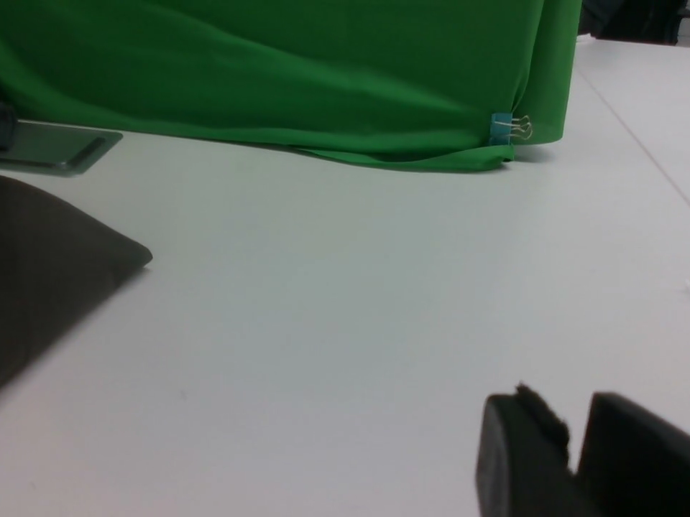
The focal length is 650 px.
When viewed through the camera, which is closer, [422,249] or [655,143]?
[422,249]

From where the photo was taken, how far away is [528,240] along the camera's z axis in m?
0.545

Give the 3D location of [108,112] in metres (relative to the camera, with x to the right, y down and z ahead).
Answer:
(-0.251, -0.155, 0.686)

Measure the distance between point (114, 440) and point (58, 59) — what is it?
1.593ft

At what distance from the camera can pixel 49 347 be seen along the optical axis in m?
0.380

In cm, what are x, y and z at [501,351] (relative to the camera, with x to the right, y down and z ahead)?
(9.8, 5.9, 41.4)

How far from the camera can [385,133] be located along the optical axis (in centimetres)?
67.0

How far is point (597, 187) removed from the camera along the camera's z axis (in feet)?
2.125

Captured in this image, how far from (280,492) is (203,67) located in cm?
47.4

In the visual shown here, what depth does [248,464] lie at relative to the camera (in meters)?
0.319

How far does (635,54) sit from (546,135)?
0.631 meters

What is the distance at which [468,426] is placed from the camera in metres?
0.355

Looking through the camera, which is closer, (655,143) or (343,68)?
(343,68)

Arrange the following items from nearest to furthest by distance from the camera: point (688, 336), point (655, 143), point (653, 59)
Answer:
1. point (688, 336)
2. point (655, 143)
3. point (653, 59)

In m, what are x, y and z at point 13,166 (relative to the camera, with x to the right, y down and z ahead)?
(-0.303, -0.084, 0.587)

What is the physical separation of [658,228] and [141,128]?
1.672 feet

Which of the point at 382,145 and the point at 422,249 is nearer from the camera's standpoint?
the point at 422,249

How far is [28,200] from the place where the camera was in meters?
0.409

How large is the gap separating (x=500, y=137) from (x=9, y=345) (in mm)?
492

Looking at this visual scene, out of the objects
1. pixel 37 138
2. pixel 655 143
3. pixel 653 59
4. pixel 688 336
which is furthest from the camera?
pixel 653 59

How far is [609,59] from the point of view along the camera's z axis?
1136mm

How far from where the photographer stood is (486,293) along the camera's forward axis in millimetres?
470

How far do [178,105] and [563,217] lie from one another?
15.61 inches
